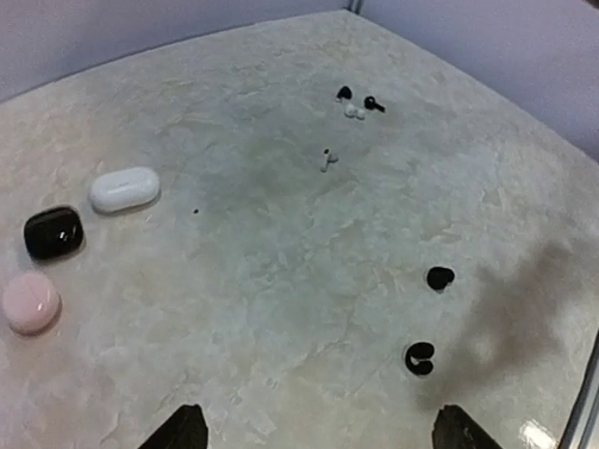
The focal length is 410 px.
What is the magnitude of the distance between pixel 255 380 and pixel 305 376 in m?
0.036

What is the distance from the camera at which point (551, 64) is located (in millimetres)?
629

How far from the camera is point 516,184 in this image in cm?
49.3

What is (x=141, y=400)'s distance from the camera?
0.244 metres

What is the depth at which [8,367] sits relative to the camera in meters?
0.233

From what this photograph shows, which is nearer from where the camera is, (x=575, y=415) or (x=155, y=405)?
(x=155, y=405)

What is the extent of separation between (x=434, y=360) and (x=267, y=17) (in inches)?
27.13

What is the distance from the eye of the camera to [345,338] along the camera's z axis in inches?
12.01

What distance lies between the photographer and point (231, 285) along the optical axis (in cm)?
32.0

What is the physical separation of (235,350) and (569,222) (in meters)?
0.459

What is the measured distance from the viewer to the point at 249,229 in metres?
0.362

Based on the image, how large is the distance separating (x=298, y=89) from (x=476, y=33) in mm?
453

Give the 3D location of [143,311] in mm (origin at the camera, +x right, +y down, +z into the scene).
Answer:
(-119, 66, 289)

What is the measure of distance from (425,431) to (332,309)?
122 mm

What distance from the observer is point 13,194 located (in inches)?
13.18

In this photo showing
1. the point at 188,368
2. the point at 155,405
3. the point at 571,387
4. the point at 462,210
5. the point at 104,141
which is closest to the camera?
the point at 155,405

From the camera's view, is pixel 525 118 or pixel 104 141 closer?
pixel 104 141

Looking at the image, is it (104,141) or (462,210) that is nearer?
(104,141)

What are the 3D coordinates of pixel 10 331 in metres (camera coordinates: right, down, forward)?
(-0.223, 0.082, 0.251)

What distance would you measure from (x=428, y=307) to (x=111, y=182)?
0.301 metres

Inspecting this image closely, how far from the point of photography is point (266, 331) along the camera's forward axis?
299mm

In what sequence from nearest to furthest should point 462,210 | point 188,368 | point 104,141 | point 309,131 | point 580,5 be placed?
point 188,368 → point 104,141 → point 462,210 → point 309,131 → point 580,5

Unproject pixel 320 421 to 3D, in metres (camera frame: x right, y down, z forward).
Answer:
(0.014, 0.136, 0.259)
